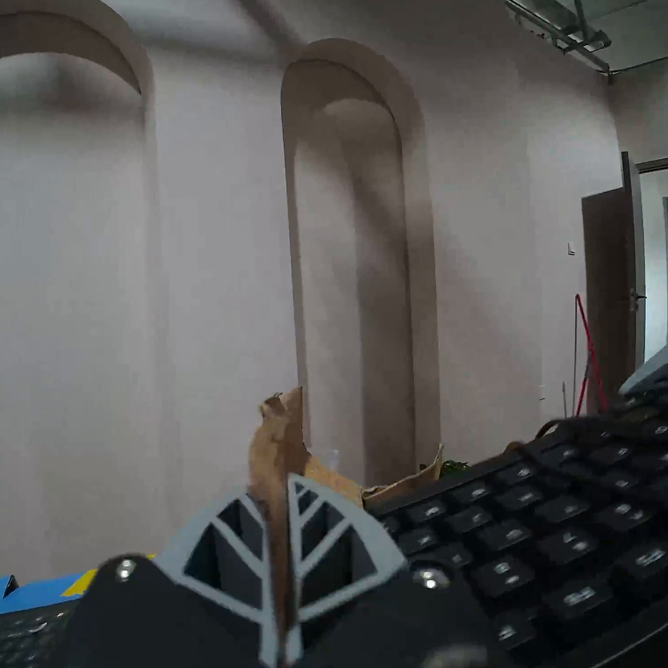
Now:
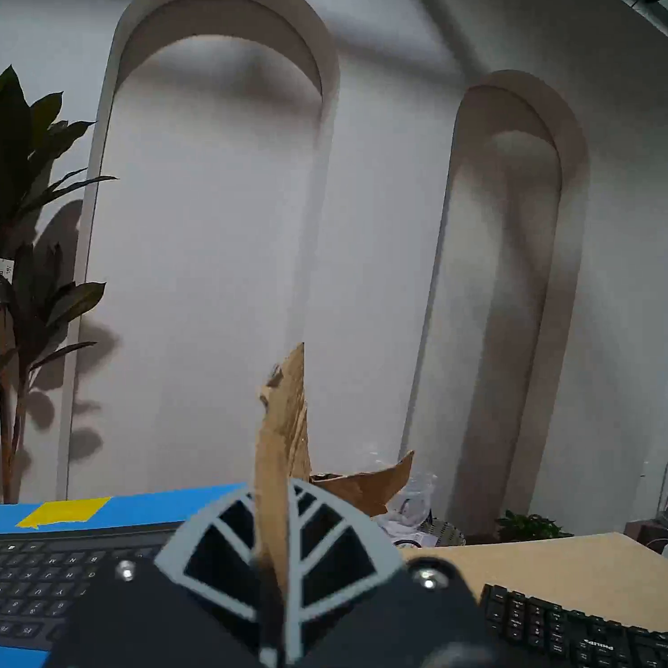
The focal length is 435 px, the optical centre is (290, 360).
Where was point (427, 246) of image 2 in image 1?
[279, 228]
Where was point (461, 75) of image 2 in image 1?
[279, 53]
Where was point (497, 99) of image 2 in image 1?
[322, 71]
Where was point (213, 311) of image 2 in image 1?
[72, 340]
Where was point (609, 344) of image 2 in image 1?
[477, 285]
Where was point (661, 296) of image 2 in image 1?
[518, 230]
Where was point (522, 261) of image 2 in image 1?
[378, 226]
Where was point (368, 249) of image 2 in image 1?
[220, 242]
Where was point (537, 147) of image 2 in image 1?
[370, 112]
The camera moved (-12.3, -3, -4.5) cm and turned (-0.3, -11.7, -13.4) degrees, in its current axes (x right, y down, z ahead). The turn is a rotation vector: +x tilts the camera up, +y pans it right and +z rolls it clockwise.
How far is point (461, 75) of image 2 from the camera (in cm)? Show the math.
In image 1: (279, 53)
Lens distortion: too large to triangulate
Depth: about 161.5 cm
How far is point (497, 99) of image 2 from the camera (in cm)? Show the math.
In image 1: (322, 71)
Lens distortion: too large to triangulate
Depth: about 187.2 cm
